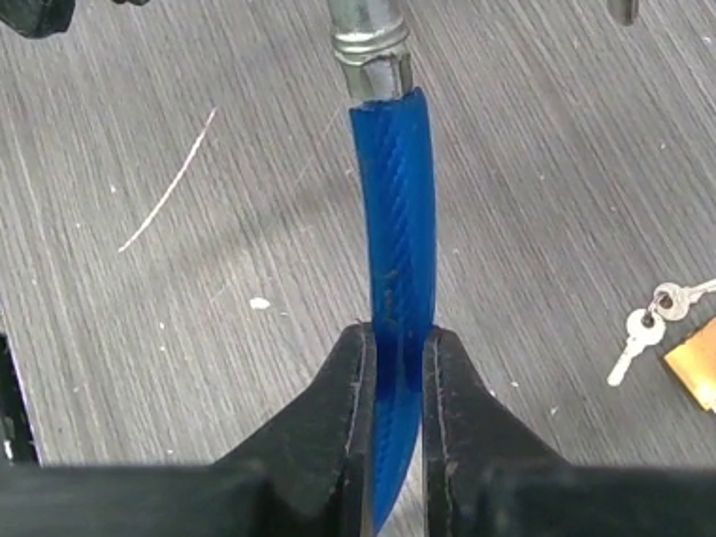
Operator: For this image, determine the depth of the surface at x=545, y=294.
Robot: 12.0 in.
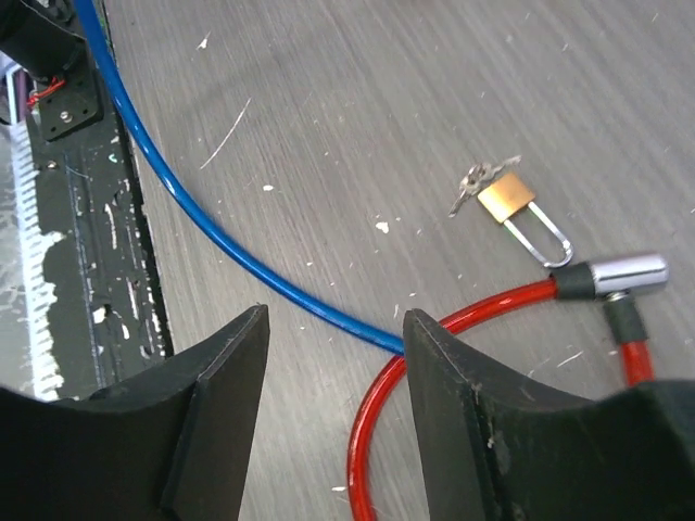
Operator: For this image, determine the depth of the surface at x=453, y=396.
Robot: 3.3 in.
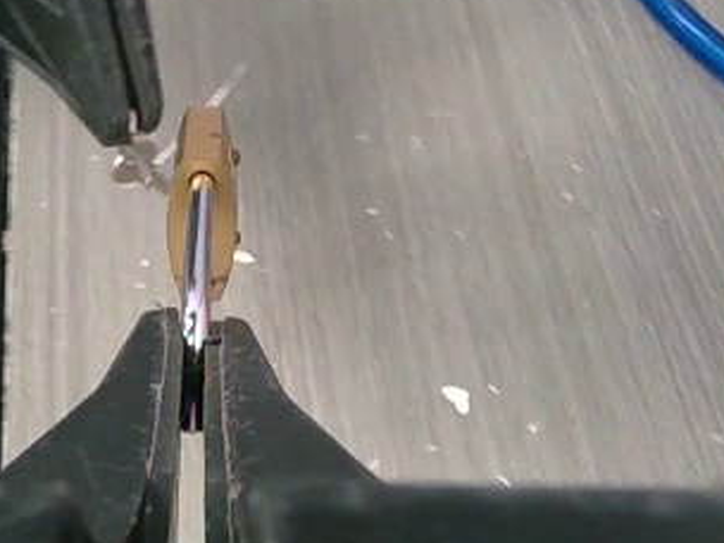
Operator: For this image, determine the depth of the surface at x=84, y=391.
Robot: 15.1 in.
